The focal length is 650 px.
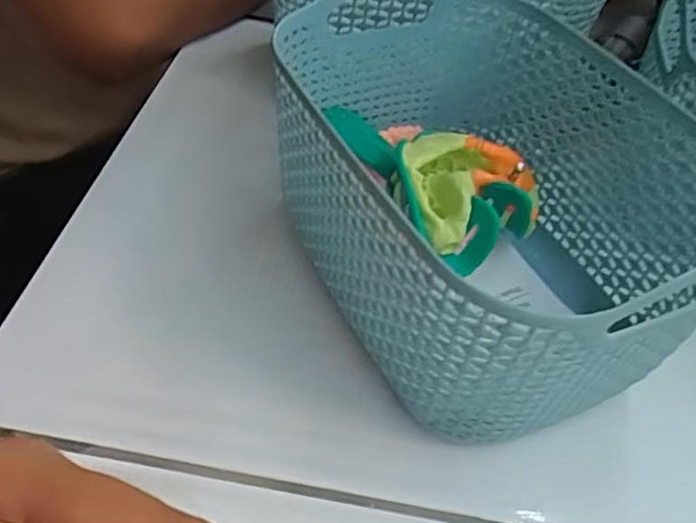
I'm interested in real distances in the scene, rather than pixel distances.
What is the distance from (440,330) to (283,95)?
0.344 feet

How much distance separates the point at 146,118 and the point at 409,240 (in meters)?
0.210

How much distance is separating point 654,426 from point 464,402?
0.677ft

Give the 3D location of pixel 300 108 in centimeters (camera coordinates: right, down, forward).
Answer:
(-1.6, -5.0, 21.9)

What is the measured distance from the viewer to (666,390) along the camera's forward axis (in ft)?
1.122

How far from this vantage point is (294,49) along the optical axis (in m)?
0.259

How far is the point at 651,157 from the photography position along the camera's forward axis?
23.9 centimetres

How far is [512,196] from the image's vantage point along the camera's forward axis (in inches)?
10.03

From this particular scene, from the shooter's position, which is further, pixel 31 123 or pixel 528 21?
pixel 31 123

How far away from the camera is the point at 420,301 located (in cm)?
18.3

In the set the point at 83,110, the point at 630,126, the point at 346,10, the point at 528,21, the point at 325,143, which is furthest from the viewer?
the point at 83,110

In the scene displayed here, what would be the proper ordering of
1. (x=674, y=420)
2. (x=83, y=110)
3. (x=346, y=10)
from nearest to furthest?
(x=346, y=10), (x=674, y=420), (x=83, y=110)

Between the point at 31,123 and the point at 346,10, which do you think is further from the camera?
the point at 31,123

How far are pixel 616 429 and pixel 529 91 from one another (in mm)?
194

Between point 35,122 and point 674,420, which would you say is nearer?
point 674,420

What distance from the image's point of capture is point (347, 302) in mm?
238

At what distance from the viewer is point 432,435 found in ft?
0.733

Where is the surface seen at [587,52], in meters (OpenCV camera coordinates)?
(0.090, -0.078, 0.253)

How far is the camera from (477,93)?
1.002 feet

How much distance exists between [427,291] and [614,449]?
243 millimetres

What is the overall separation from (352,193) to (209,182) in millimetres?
132

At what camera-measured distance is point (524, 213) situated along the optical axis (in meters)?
0.259

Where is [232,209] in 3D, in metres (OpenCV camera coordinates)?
(-0.053, -0.024, 0.298)
